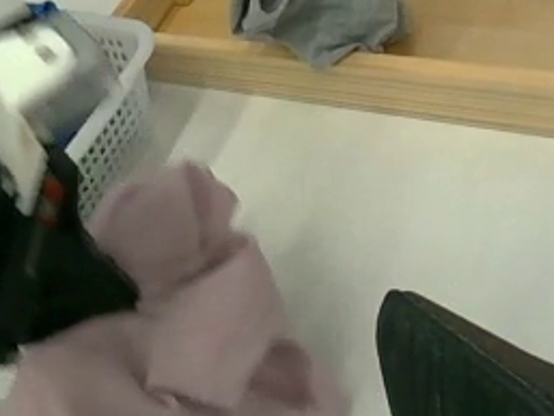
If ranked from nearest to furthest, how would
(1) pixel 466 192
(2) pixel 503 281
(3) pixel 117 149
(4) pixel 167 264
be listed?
(4) pixel 167 264 → (2) pixel 503 281 → (1) pixel 466 192 → (3) pixel 117 149

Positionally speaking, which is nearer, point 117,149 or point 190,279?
point 190,279

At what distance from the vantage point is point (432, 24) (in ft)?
2.393

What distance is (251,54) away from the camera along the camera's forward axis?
71.2 centimetres

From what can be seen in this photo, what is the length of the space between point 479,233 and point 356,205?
3.61 inches

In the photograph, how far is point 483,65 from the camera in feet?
2.035

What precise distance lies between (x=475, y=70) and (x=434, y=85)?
0.032 metres

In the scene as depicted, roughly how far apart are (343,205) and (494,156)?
112 millimetres

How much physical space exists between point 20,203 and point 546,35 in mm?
477

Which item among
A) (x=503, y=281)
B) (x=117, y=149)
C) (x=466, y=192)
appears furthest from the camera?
(x=117, y=149)

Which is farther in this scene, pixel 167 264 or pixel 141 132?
pixel 141 132

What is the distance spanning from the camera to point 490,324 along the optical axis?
0.558 metres

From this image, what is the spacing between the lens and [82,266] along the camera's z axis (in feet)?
1.338

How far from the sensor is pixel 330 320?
0.592 metres

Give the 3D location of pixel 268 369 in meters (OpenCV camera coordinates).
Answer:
(-0.007, 0.097, 0.514)

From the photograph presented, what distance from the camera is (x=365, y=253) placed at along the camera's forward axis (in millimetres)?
617

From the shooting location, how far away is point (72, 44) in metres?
0.323

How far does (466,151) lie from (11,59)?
406 mm

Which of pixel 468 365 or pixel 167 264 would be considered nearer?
pixel 468 365

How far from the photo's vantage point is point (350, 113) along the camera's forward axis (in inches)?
27.71

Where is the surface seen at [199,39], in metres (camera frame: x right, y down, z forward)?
(-0.070, -0.149, 0.743)

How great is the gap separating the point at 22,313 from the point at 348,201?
325 mm

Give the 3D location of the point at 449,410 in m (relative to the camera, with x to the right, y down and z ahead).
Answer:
(0.023, 0.028, 0.120)
